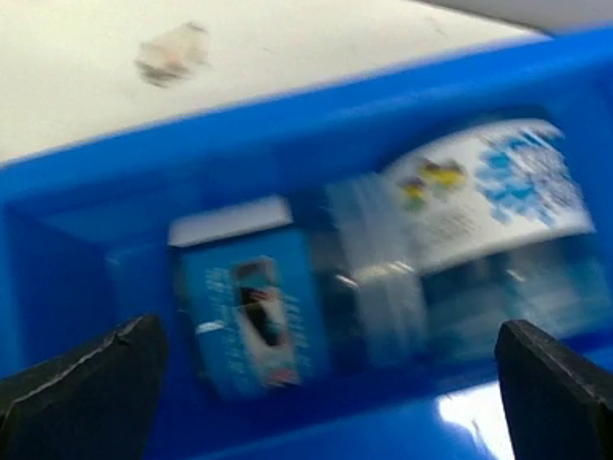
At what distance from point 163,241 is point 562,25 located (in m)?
0.188

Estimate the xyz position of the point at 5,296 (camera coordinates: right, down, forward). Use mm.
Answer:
(-79, 18, 172)

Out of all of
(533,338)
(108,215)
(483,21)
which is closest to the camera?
(533,338)

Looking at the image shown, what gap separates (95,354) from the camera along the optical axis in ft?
0.392

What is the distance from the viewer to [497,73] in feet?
0.577

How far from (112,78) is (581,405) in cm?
23.7

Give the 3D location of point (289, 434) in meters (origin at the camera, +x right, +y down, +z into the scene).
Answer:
(-0.006, 0.076, 0.232)

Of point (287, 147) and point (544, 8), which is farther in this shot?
point (544, 8)

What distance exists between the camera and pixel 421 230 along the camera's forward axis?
0.624 ft

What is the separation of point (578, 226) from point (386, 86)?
71 millimetres

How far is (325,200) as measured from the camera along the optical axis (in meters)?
0.203

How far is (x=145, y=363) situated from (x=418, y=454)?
0.125 m

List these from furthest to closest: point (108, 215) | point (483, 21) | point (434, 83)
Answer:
point (483, 21), point (108, 215), point (434, 83)

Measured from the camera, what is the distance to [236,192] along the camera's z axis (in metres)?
0.202

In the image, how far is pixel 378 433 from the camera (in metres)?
0.229

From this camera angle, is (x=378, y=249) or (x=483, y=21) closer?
(x=378, y=249)

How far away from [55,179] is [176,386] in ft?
0.321

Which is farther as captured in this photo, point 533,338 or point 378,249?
point 378,249

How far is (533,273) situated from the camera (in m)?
0.178

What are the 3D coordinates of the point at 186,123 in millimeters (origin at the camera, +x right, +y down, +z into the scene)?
(-33, -29, 179)

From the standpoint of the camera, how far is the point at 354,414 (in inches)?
9.12

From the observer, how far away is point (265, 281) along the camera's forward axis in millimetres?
189
